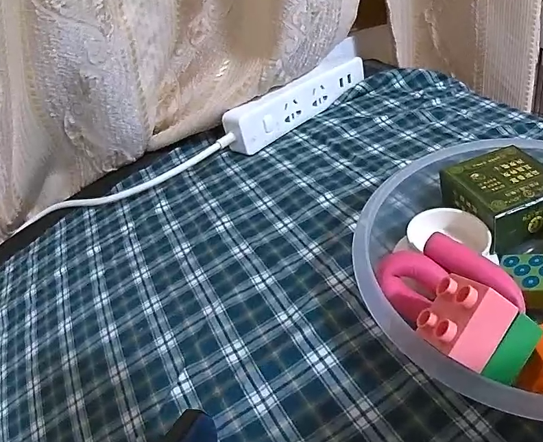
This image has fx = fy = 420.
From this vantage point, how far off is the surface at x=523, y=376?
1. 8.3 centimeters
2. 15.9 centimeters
2.
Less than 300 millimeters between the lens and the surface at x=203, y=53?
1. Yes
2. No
2.
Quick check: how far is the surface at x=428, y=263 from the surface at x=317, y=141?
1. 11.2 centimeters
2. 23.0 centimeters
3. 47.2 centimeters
2.
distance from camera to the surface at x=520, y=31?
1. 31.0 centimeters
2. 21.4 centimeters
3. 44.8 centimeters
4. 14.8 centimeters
3.
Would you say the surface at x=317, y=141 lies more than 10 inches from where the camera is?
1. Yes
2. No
1.
